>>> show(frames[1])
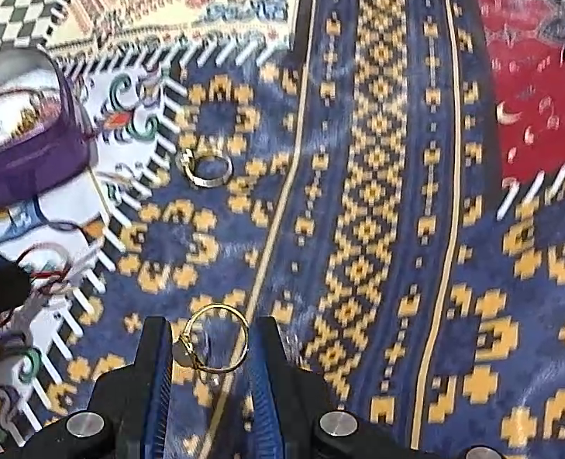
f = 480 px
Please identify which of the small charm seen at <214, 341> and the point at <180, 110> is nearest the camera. small charm seen at <214, 341>
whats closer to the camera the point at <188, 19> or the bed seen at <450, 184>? bed seen at <450, 184>
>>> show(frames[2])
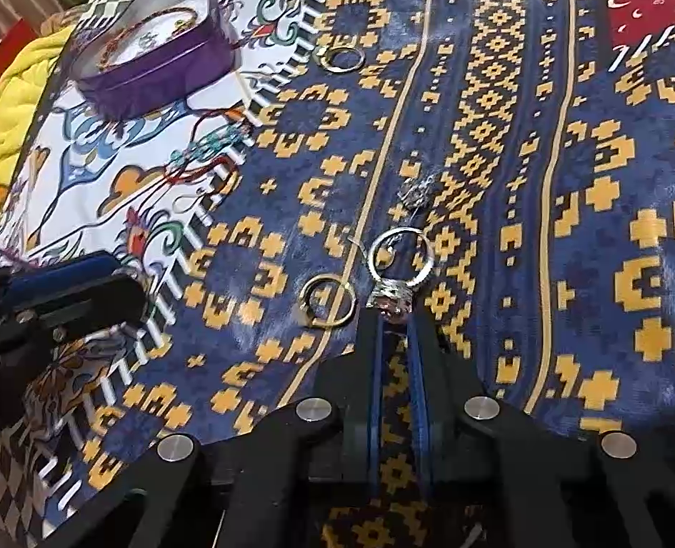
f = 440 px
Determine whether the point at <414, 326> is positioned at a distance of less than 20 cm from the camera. Yes
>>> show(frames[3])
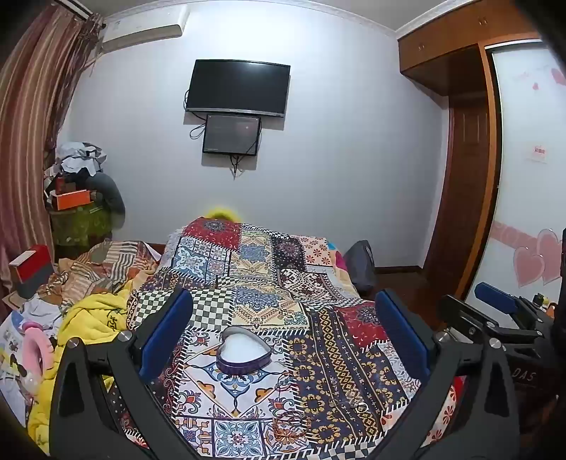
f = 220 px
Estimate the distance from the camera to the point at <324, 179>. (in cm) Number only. 166.1
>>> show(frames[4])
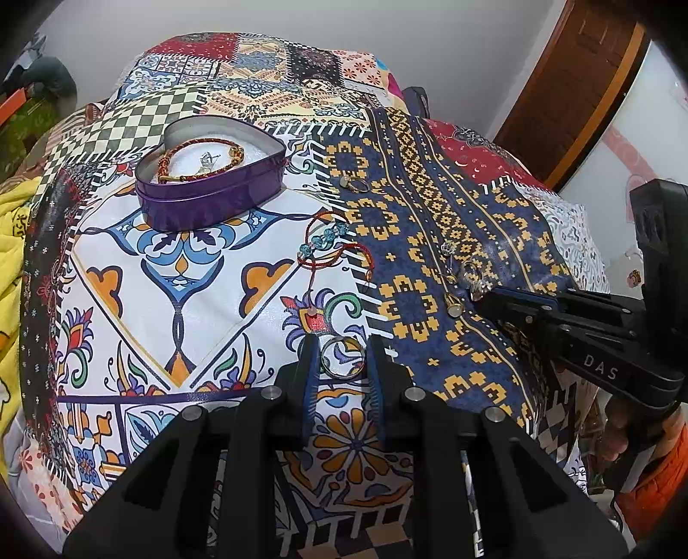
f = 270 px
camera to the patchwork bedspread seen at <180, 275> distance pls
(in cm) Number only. 11.6
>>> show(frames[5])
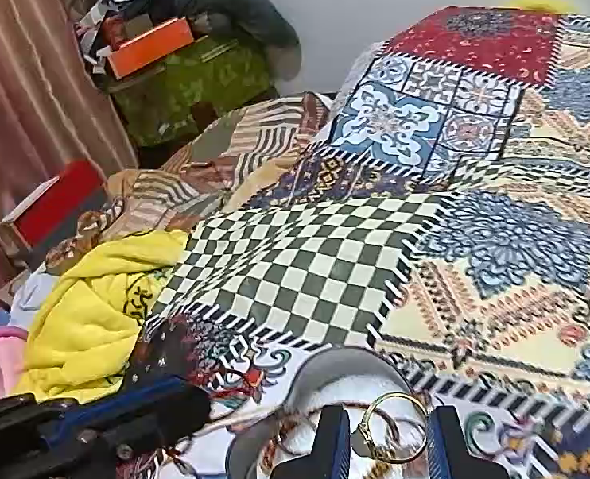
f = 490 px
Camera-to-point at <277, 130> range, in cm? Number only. 107.1
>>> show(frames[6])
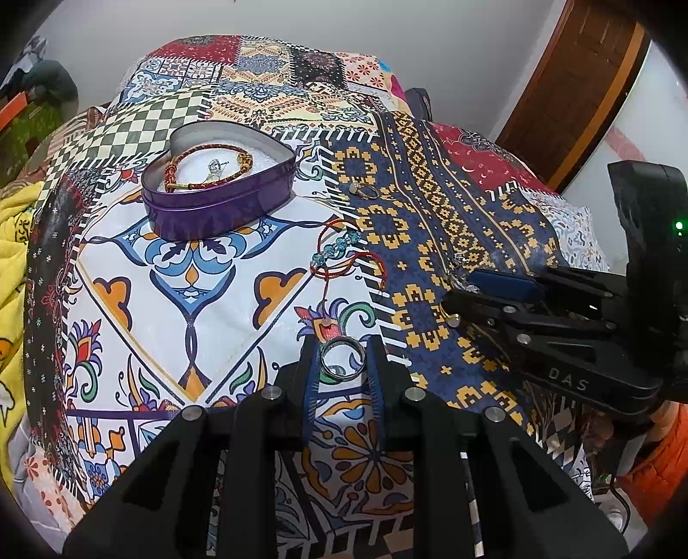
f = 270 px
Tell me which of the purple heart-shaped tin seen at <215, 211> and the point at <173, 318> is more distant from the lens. purple heart-shaped tin seen at <215, 211>
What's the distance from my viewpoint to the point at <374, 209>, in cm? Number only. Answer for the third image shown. 181.1
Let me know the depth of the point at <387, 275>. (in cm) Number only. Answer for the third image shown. 201.2
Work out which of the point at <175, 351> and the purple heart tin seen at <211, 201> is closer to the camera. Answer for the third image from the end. point at <175, 351>
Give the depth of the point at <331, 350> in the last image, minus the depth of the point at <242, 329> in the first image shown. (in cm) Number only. -4.2
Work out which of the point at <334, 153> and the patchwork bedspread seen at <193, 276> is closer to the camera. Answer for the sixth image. patchwork bedspread seen at <193, 276>
